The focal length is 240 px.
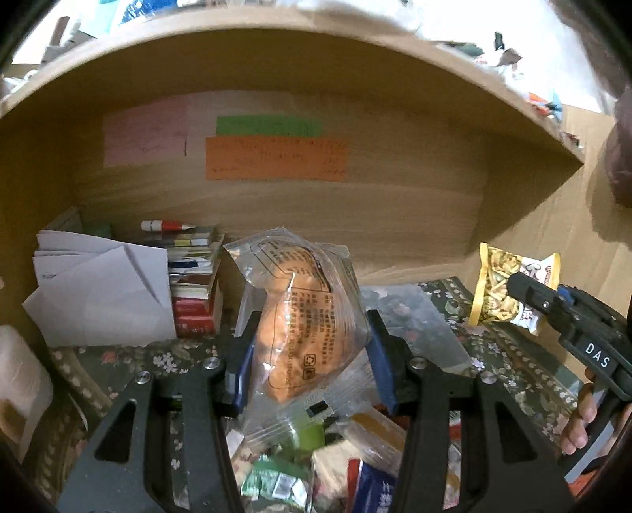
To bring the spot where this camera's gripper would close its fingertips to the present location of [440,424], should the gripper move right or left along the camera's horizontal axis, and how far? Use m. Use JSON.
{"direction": "right", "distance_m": 0.033}

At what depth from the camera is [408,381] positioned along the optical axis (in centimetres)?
6.9

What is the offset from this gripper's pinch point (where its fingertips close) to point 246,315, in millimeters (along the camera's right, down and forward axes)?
(-79, 34, 133)

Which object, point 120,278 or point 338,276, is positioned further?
point 120,278

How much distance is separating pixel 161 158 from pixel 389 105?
1.111 ft

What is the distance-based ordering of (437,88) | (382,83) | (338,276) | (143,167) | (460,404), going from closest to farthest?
(460,404) → (338,276) → (437,88) → (382,83) → (143,167)

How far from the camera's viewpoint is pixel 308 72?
6.99 inches

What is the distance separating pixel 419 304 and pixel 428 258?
16.5cm

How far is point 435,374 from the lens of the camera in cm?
6.6

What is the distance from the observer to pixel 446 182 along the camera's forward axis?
0.385 m

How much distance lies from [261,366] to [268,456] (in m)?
0.165

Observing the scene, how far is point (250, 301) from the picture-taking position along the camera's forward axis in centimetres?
29.5

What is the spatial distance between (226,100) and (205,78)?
0.086m

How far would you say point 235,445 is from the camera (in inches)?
6.47

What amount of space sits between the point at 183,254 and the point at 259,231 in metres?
0.128

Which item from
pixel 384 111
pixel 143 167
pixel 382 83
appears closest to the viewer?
pixel 382 83

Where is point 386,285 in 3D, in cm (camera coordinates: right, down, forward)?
(13.9, 5.8, 46.5)

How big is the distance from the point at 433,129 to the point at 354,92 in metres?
0.163

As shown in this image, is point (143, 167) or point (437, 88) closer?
point (437, 88)

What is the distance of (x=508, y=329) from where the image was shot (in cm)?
34.1

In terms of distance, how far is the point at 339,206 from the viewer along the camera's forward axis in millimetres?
370

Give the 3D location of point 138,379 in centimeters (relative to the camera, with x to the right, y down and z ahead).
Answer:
(-6.1, 4.3, 5.9)

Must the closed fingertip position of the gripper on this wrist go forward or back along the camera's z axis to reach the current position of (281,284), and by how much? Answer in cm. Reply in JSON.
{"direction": "back", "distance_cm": 3.6}

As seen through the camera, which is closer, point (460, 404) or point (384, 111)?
point (460, 404)

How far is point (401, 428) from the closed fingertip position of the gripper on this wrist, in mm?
131

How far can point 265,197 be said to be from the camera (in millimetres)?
337

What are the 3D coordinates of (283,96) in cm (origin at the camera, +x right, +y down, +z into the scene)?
(-4.4, -21.2, 27.1)
